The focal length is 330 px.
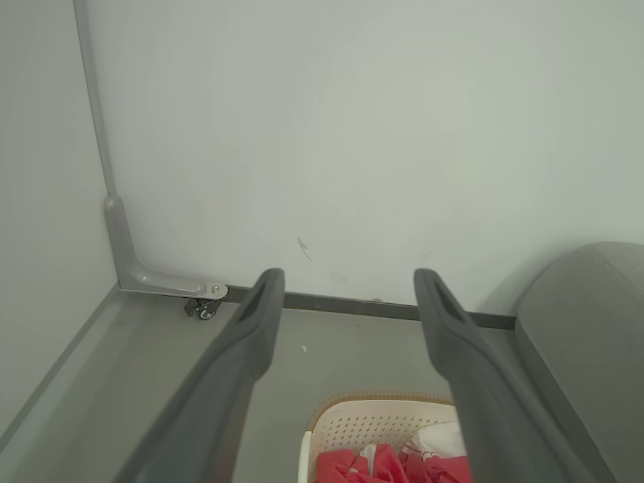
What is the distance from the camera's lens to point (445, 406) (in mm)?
452

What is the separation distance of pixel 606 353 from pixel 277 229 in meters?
0.60

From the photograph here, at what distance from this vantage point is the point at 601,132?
0.51 metres

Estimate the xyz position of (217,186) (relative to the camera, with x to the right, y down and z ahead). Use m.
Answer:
(-0.185, -0.098, 0.596)

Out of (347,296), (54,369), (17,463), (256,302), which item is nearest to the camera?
(256,302)

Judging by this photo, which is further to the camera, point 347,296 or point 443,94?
point 347,296

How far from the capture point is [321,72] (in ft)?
1.60

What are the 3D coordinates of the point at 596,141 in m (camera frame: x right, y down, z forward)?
(0.485, -0.176, 0.518)

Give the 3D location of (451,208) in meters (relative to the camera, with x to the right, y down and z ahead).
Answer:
(0.249, -0.062, 0.609)

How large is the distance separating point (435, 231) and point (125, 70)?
1.921 ft

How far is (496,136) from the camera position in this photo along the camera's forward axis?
1.730 ft

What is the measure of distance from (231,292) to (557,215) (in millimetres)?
694

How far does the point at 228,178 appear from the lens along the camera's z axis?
58.7 centimetres

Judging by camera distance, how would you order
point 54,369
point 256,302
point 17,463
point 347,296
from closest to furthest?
point 256,302
point 17,463
point 54,369
point 347,296

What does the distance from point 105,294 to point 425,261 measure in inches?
23.88

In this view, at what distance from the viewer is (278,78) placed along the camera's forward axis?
1.617ft

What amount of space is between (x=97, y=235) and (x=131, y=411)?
28.3 cm

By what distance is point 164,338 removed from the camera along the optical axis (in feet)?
2.08

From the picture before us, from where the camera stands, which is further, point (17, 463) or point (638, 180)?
point (638, 180)

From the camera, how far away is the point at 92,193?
0.53 meters

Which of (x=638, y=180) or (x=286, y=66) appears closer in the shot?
(x=286, y=66)

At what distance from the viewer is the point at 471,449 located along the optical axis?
67 mm

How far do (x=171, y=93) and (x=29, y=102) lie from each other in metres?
0.18
